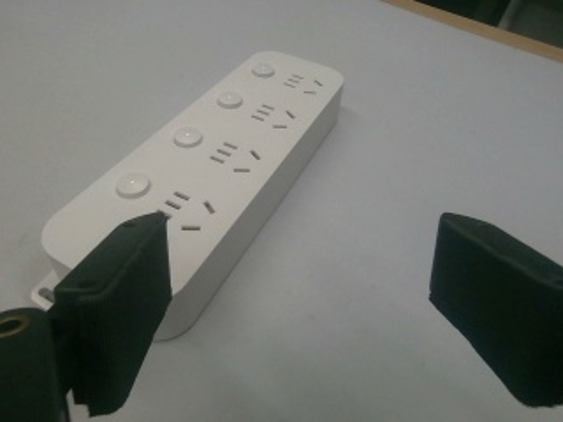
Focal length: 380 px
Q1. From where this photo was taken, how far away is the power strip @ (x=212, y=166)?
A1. In this image, the depth of the power strip @ (x=212, y=166) is roughly 18.4 cm.

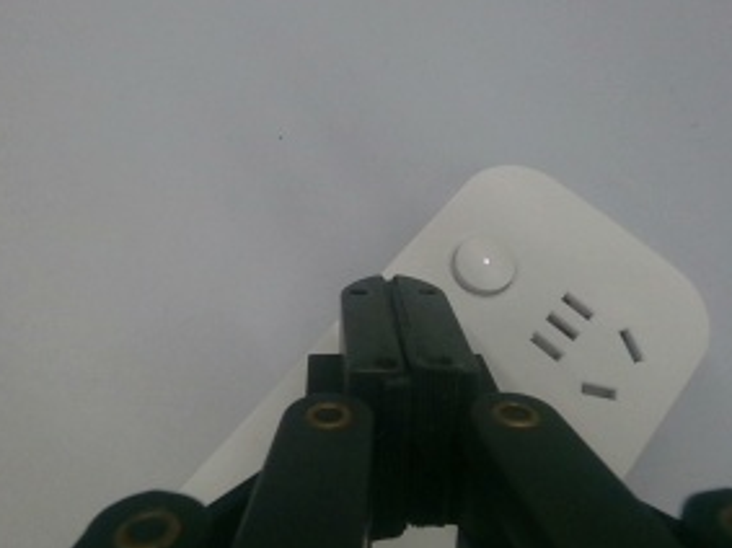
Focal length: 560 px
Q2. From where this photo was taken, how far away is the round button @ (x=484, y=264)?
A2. In this image, the depth of the round button @ (x=484, y=264) is roughly 13.2 cm.

